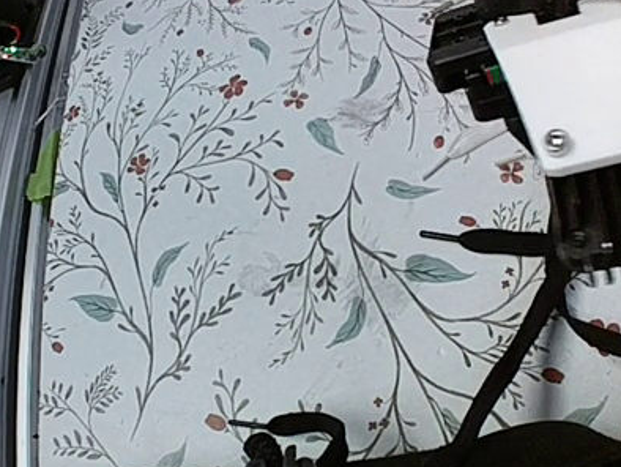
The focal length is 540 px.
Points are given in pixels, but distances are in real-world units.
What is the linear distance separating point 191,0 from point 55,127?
5.78 inches

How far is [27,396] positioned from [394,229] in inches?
8.45

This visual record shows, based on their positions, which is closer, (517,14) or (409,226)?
(517,14)

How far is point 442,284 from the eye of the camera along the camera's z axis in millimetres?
237

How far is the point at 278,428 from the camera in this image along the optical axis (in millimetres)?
221

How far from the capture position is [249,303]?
255 mm

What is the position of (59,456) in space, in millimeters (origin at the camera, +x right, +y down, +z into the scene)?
(-124, 114, 234)

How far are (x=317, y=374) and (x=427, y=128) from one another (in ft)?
0.461

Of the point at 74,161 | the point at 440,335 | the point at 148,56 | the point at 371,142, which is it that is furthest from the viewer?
the point at 148,56

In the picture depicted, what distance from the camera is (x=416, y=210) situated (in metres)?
0.258

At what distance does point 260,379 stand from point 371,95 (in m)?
0.168

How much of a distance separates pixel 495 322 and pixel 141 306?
0.174 m

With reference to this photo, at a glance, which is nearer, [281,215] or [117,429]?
[117,429]

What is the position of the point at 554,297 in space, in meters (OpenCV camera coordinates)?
(0.107, 0.029, 0.220)

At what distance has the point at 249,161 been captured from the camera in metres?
0.297

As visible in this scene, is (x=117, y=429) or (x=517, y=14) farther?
(x=117, y=429)

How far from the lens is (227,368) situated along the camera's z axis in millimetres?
241

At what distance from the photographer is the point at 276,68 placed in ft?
1.081

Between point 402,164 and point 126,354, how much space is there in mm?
170

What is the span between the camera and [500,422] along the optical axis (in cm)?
20.2

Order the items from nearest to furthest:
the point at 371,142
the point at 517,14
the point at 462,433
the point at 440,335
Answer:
the point at 517,14 < the point at 462,433 < the point at 440,335 < the point at 371,142

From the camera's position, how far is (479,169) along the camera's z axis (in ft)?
0.855

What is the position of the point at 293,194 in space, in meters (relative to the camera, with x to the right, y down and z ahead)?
(-0.009, -0.020, 0.279)
